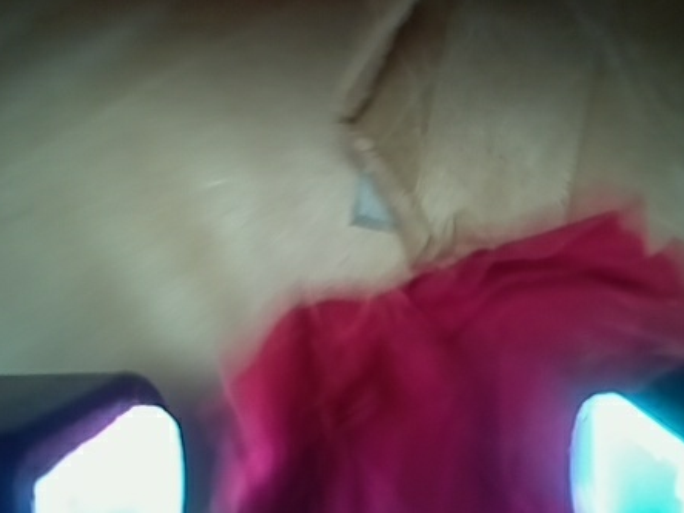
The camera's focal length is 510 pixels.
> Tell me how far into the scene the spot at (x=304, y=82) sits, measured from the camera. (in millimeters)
It's roughly 98 millimeters from the lens.
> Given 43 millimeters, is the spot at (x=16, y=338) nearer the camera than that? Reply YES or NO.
NO
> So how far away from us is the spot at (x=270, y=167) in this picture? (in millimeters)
The camera is 99 millimeters from the spot at (x=270, y=167).
